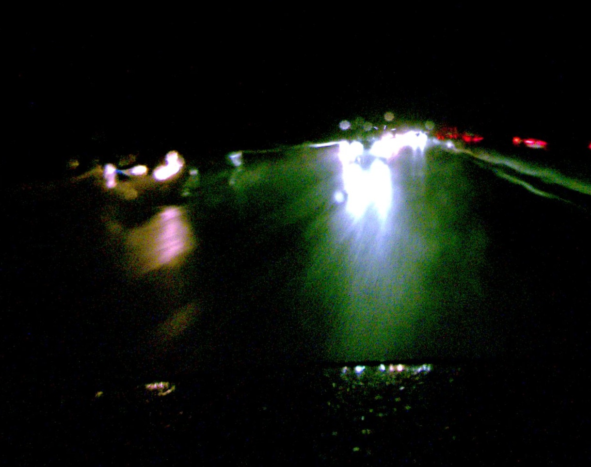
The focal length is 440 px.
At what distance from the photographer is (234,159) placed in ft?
54.3

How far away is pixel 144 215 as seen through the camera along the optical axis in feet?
38.5

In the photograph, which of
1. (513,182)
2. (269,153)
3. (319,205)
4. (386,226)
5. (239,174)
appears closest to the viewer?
(386,226)

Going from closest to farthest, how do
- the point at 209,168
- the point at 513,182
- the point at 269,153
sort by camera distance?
the point at 513,182 → the point at 209,168 → the point at 269,153

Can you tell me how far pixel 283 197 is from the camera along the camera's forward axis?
1310 centimetres

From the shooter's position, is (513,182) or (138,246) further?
(513,182)

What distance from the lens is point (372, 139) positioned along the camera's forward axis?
97.0 ft

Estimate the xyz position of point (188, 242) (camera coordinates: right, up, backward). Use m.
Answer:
(-1.71, -0.10, -8.30)

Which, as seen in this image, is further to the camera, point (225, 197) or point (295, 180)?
point (295, 180)

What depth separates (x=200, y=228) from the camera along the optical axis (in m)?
9.50

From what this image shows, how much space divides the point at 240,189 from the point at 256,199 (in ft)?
7.77

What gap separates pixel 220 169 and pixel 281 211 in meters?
5.50

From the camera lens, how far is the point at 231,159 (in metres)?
16.2

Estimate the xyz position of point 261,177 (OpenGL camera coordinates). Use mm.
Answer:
(-1498, 2412, -20065)

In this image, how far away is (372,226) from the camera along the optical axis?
8.19 m

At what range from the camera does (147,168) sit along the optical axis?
43.4 feet

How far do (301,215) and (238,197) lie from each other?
4223 millimetres

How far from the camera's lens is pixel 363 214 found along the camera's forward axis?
9.40 m

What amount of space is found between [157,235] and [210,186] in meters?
6.16

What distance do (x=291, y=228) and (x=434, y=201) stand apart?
3700 mm

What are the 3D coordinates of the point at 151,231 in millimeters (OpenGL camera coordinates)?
(-2651, 110, -9639)

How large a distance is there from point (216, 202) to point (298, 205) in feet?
8.33

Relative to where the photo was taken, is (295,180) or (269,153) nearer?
(295,180)
